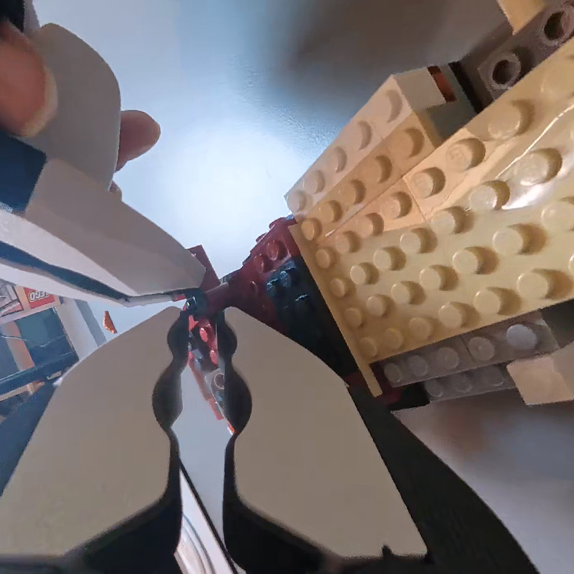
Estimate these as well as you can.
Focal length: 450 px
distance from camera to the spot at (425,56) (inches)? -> 4.3 inches
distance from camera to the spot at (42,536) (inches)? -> 2.2 inches
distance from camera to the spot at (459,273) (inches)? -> 3.6 inches
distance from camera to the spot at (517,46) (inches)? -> 3.3 inches
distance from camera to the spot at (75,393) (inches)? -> 3.3 inches
